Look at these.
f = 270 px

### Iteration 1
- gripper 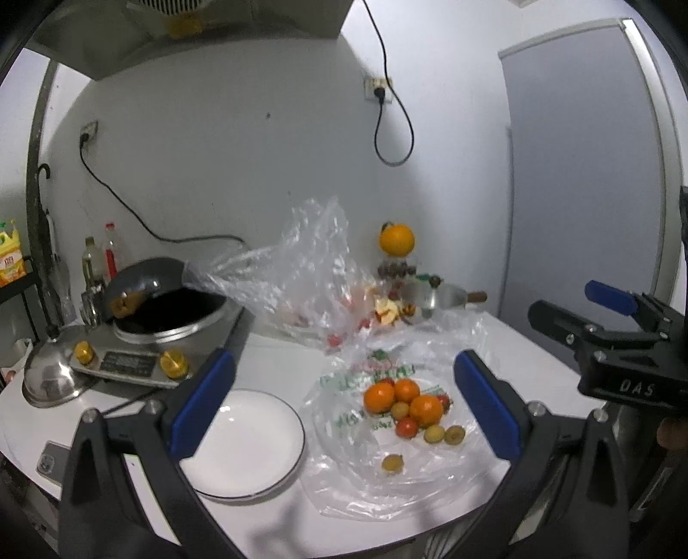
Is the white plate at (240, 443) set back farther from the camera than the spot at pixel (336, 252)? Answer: No
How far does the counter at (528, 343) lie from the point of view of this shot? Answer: Approx. 0.457 m
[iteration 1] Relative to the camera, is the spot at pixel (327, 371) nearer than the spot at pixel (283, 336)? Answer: Yes
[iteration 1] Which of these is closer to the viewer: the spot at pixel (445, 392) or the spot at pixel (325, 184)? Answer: The spot at pixel (445, 392)

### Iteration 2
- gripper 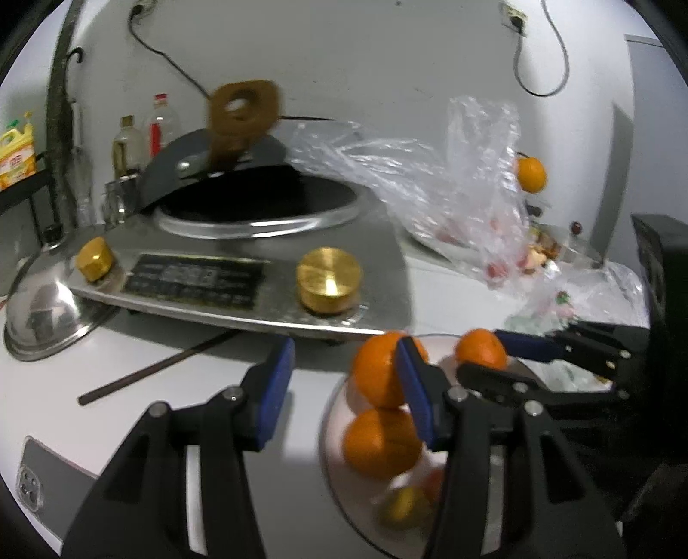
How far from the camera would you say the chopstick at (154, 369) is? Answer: Approx. 0.173 m
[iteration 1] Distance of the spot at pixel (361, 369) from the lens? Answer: Approx. 0.406 m
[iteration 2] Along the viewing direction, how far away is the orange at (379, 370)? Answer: Approx. 0.122 m
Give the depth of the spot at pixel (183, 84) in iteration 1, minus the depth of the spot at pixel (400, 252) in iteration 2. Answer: 0.315 m
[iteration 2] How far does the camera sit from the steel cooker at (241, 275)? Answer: Approx. 0.179 m
